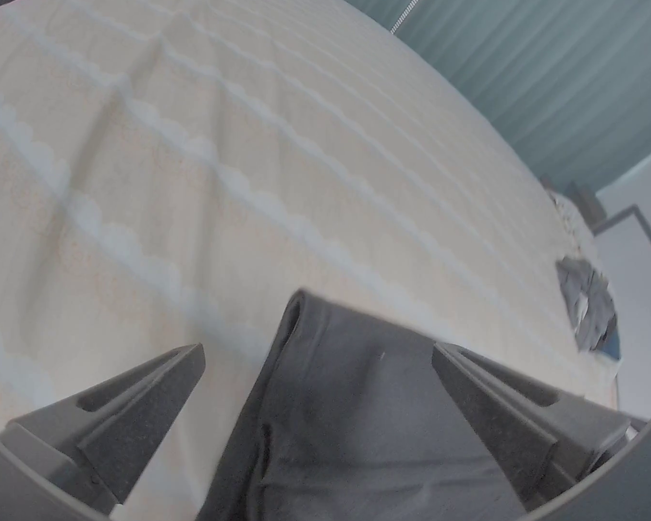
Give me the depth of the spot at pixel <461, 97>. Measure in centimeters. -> 80.4 cm.
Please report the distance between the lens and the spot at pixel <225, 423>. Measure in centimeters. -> 10.3 cm.
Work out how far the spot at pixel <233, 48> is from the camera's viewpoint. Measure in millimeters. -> 205 mm.
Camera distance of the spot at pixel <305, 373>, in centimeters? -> 12.6 cm.
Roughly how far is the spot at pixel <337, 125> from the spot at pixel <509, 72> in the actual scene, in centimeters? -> 146.6 cm.
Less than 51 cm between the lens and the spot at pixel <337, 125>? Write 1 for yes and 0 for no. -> 1
